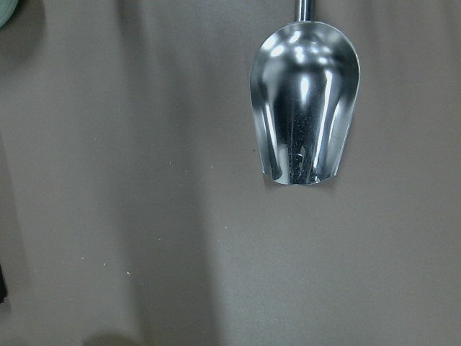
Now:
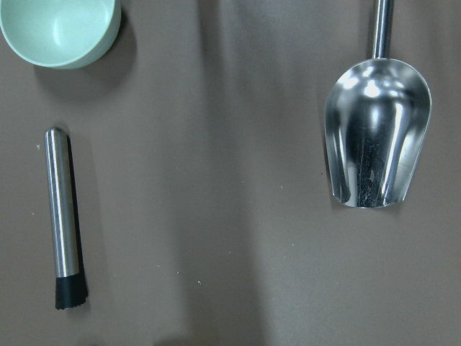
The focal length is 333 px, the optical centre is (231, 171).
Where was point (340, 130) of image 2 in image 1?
[267, 103]
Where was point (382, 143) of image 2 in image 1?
[313, 115]
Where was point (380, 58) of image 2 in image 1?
[305, 20]
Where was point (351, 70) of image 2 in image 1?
[275, 35]
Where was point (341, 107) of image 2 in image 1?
[268, 78]
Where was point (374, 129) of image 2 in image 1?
[304, 101]
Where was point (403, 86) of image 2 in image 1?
[331, 52]
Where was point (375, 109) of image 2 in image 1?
[305, 79]
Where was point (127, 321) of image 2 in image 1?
[52, 320]
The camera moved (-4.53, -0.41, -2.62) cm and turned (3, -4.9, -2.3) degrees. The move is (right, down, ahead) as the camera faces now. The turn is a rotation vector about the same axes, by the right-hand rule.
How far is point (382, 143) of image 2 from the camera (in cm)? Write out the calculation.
In image 1: (313, 115)
Lens distortion: small
Corrected for the turn = (313, 115) rotated by (-3, 4.9, 2.3) degrees = (345, 136)
Shift in x = 345 - 382 = -37 px
Pixels from centre = 345 - 231 = 114 px
Depth = (focal length × move right - pixels from centre × move ahead) / shift = (333 × (-4.53) - 114 × (-2.62)) / (-37) = (-1508.49 - (-298.68)) / (-37) = -1209.81 / (-37) = 32.7 cm
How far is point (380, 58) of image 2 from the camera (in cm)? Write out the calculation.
In image 1: (305, 20)
Lens distortion: small
Corrected for the turn = (305, 20) rotated by (-3, 4.9, 2.3) degrees = (339, 41)
Shift in x = 339 - 380 = -41 px
Pixels from centre = 339 - 231 = 108 px
Depth = (focal length × move right - pixels from centre × move ahead) / shift = (333 × (-4.53) - 108 × (-2.62)) / (-41) = (-1508.49 - (-282.96)) / (-41) = -1225.53 / (-41) = 29.9 cm
